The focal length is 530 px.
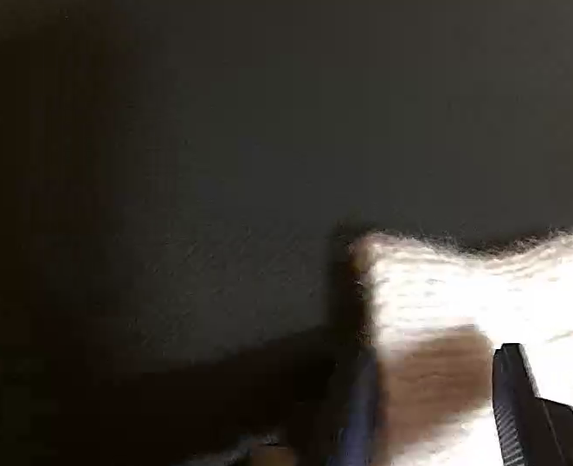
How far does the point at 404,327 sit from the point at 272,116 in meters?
0.060

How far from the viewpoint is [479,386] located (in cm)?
11.1

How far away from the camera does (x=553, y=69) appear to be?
6.54 inches

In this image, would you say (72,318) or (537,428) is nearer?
(537,428)

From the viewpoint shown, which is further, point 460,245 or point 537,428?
point 460,245

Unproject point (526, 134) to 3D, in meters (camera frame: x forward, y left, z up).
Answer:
(0.152, -0.074, 0.031)

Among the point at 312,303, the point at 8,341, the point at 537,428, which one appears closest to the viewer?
the point at 537,428

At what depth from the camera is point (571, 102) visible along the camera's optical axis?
164 mm

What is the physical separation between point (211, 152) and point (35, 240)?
0.149 feet

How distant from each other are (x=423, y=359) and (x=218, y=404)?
0.044 metres

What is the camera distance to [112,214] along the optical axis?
11.2 centimetres

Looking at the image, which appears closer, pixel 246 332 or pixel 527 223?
pixel 246 332

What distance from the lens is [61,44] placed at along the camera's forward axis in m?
0.119

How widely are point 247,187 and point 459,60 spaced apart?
0.082m

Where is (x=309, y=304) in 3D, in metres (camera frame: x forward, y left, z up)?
(0.118, -0.005, -0.016)

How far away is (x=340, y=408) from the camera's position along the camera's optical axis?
0.086 m

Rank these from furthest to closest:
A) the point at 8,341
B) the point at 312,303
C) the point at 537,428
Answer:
the point at 312,303
the point at 8,341
the point at 537,428

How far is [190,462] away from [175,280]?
0.038 metres

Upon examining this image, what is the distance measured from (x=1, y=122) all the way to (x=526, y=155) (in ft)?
0.479

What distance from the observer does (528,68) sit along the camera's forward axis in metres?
0.162

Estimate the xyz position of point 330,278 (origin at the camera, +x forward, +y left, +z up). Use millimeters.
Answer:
(121, -10, -10)

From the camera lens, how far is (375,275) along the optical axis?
4.68 inches

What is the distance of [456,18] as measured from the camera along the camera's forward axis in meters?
0.160
